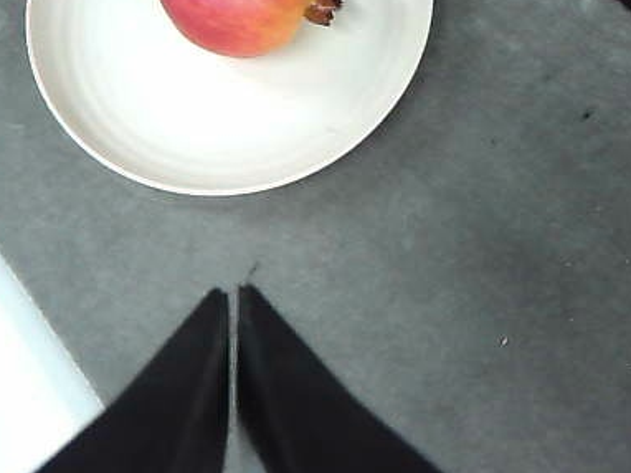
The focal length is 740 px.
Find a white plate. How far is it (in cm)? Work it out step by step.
Pixel: (180, 118)
Endpoints: (27, 7), (430, 7)
Size in pixels = 430 - 27 = 403 px
Physical size ≈ 19.8 cm
Depth = focal length * physical size / size in pixels = 740 * 19.8 / 403 = 36.4 cm
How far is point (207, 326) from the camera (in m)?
0.108
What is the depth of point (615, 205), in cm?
33.7
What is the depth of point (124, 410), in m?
0.084
